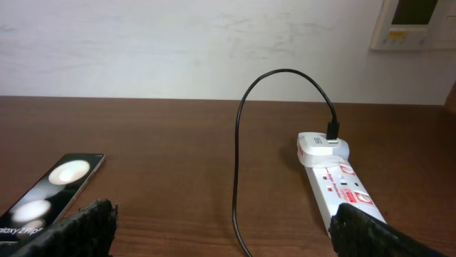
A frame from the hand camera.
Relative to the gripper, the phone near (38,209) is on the left.
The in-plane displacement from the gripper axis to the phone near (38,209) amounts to 24.5 cm to the left and 15.0 cm down.
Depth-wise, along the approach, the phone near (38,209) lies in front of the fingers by 15.4 cm.
